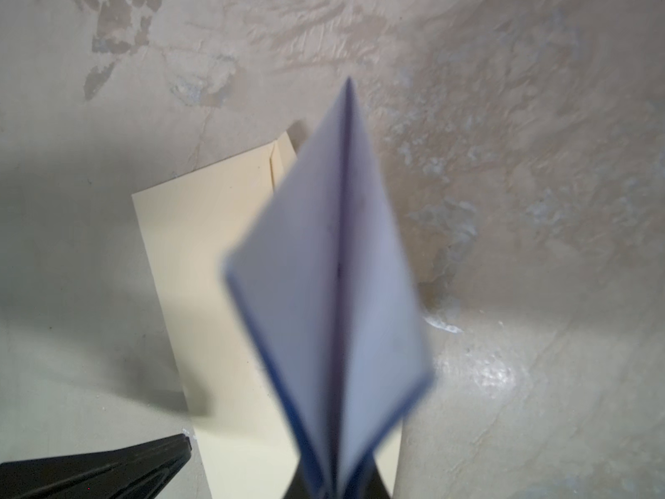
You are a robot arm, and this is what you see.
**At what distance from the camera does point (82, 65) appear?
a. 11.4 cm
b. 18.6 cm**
b

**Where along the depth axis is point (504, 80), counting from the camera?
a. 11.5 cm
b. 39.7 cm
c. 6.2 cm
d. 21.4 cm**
a

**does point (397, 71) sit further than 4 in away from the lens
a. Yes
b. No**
a

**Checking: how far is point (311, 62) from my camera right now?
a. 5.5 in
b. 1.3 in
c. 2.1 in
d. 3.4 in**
a

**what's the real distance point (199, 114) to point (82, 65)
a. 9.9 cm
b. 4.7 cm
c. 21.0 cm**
a

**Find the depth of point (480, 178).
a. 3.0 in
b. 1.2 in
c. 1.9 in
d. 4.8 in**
d

